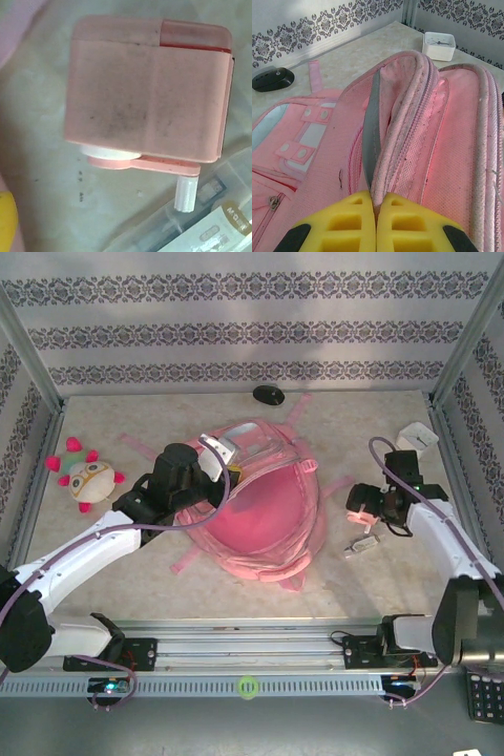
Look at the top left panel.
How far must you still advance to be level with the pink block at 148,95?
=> 4.9 centimetres.
